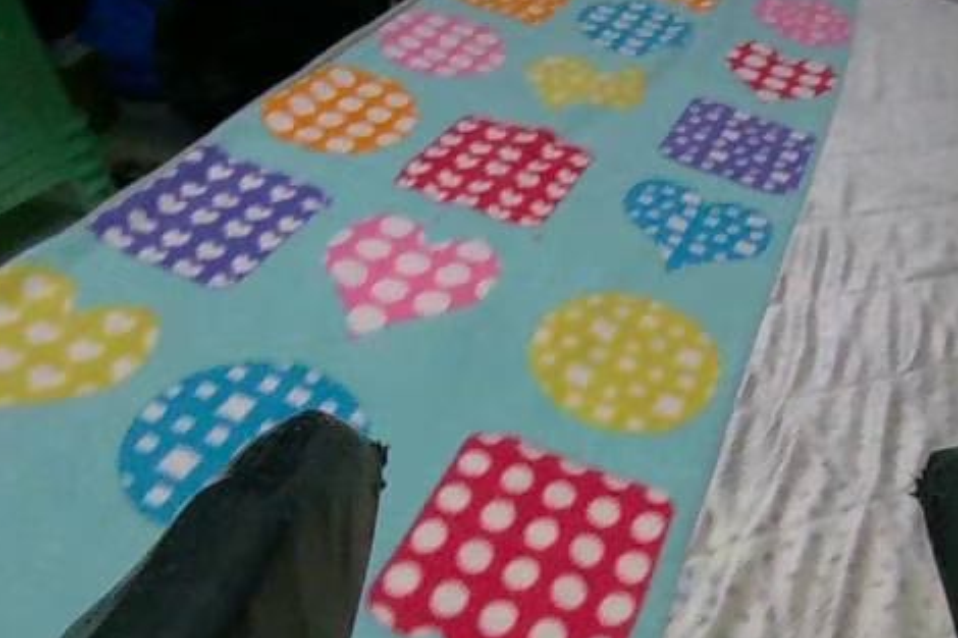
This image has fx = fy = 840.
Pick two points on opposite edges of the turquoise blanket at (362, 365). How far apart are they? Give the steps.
True span ~ 46.1 cm
Endpoints: (24, 257), (707, 476)
Span in pixels = sqrt((707 - 24)**2 + (476 - 257)**2) = 717 px
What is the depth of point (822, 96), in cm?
88.5
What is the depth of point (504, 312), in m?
0.58
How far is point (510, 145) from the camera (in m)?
0.73
